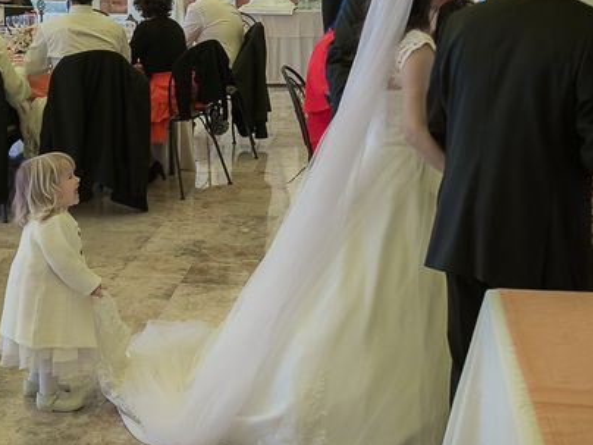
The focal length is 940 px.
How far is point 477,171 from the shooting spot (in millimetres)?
2089

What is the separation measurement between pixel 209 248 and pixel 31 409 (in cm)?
173

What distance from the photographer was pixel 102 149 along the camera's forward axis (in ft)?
16.4

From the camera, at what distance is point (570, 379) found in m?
1.37

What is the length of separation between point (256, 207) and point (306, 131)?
0.90 metres

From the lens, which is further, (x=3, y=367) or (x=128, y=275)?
(x=128, y=275)

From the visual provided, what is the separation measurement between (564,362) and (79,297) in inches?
70.8

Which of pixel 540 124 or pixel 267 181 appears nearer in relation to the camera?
pixel 540 124

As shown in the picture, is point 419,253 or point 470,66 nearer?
point 470,66

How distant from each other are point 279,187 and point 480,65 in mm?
3881

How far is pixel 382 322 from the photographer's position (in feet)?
8.24

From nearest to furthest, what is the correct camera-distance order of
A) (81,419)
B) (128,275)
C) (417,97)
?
(417,97) → (81,419) → (128,275)

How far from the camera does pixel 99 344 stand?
297cm

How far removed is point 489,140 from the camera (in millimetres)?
2067

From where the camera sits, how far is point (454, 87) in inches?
83.9

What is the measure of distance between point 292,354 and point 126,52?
10.00 feet

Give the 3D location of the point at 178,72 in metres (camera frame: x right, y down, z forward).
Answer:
(-0.68, -0.87, 5.44)

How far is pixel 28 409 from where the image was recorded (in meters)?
3.03

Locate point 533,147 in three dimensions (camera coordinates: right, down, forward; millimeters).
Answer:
(518, -163, 2027)

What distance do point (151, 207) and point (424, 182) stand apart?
10.1ft

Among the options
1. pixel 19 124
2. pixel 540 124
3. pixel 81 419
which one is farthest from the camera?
pixel 19 124

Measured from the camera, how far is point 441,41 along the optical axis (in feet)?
7.18

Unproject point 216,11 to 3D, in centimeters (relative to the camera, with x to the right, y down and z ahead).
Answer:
(-55, -144, 640)
